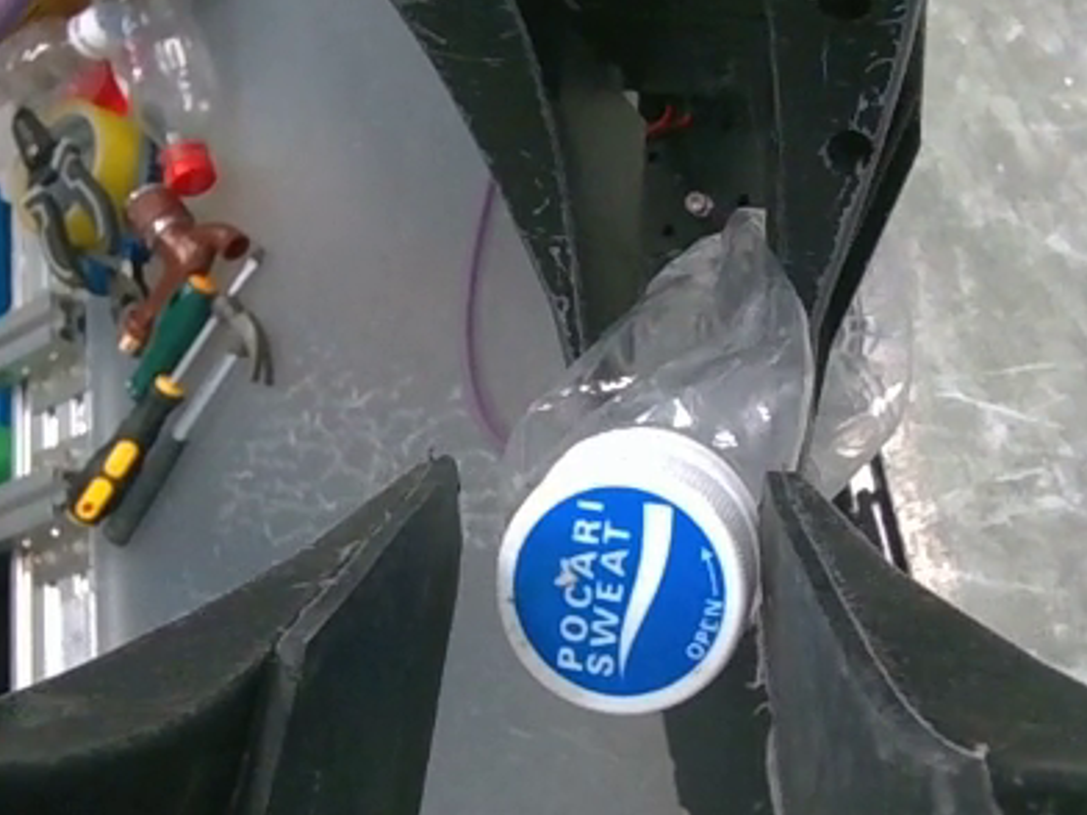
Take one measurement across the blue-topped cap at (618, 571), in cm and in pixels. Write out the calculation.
True size ~ 2.9 cm
Edges: (497, 571), (755, 571)
Apparent size = 755 - 497 = 258 px
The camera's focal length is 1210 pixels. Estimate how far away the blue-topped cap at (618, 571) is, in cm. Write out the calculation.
Depth = focal length * true size / apparent size = 1210 * 2.9 / 258 = 13.6 cm
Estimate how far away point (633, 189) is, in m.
0.241
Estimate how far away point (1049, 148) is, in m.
0.495
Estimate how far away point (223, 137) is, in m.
0.767
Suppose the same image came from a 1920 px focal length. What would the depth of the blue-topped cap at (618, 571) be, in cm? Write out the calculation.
Depth = focal length * true size / apparent size = 1920 * 2.9 / 258 = 21.6 cm
